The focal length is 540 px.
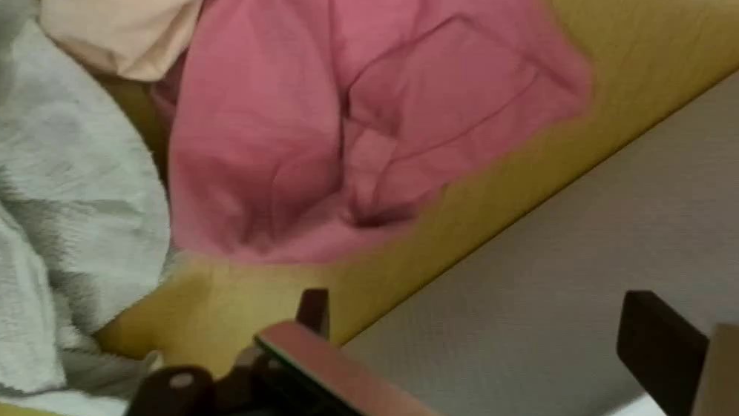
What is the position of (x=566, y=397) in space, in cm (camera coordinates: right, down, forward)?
(8.1, 7.8, 22.0)

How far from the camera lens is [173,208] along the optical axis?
11.38 inches

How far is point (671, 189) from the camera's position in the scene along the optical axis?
0.864 feet

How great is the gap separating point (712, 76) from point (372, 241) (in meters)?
0.205

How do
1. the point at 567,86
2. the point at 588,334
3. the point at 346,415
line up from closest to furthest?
the point at 346,415 < the point at 588,334 < the point at 567,86

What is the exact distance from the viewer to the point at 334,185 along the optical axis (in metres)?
0.296

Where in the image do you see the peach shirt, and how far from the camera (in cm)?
(127, 14), 24.9 cm

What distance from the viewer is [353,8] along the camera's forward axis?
10.60 inches

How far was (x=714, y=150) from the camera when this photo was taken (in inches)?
10.38

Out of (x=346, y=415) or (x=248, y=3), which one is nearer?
(x=346, y=415)

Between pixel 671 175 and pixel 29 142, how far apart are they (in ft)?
1.017

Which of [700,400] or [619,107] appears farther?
[619,107]

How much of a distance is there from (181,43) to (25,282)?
0.481 ft

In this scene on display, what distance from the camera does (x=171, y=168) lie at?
0.281 meters

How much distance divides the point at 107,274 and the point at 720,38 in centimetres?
35.5

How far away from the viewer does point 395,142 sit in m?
0.292

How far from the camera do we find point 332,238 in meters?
0.277

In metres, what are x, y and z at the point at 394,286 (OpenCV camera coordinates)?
(0.016, 0.051, 0.350)
